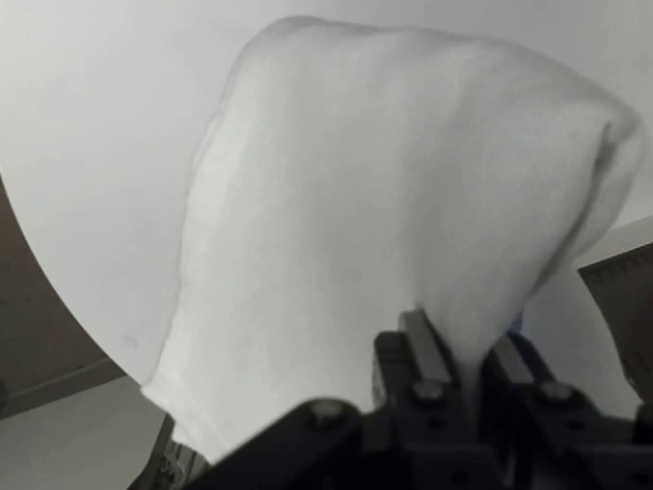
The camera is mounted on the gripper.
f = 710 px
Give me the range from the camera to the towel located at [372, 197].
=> Depth: 18.1 centimetres.
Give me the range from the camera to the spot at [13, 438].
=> Depth: 169.2 centimetres.
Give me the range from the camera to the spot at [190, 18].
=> Depth: 66.9 centimetres.
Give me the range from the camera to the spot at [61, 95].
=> Depth: 71.3 centimetres.
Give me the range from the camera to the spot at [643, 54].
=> Depth: 65.8 centimetres.
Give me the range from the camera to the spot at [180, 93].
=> Depth: 70.1 centimetres.
